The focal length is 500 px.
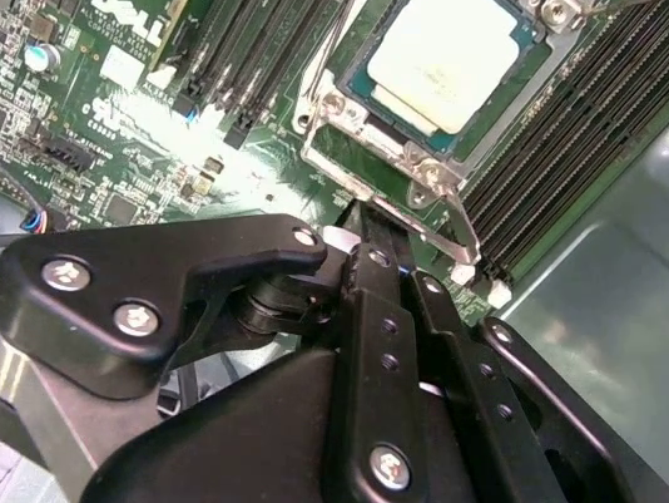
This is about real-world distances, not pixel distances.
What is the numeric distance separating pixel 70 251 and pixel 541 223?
18.7 cm

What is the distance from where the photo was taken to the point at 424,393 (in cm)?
9.7

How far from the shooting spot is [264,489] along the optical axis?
2.41 inches

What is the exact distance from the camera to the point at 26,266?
0.227ft

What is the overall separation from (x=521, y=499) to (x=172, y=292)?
0.061m

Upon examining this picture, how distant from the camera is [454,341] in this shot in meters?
0.104

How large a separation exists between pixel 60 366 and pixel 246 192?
0.144 meters

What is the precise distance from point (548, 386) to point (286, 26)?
0.144 metres

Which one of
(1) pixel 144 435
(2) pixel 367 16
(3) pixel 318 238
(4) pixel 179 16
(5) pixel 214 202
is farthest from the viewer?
(5) pixel 214 202

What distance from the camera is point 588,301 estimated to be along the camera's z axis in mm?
187

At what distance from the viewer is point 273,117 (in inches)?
7.59

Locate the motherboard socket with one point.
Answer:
(441, 54)

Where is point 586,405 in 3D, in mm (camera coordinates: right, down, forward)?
(57, 35, 111)

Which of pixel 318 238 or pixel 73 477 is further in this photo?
pixel 318 238

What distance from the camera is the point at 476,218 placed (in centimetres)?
21.0

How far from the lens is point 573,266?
0.205 m

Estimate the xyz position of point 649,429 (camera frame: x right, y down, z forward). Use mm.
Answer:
(91, 51, 141)

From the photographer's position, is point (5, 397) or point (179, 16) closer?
point (5, 397)
